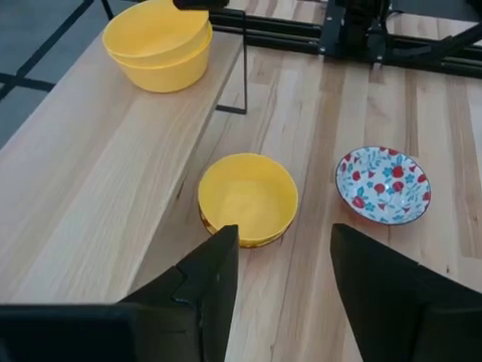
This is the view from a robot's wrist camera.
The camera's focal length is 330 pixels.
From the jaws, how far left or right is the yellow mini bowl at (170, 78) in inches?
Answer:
Left 4.3in.
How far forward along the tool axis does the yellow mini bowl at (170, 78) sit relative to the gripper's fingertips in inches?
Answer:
10.9in.
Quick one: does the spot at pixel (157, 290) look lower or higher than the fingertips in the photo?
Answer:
Lower.
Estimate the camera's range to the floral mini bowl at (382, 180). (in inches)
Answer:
18.4in.
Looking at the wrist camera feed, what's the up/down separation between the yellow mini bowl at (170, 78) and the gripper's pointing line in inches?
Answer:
Up 1.7in.
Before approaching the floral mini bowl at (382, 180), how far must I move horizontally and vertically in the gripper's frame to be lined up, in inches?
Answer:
Right 6.6in and down 3.9in.
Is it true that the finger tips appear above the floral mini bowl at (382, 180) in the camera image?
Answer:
No.
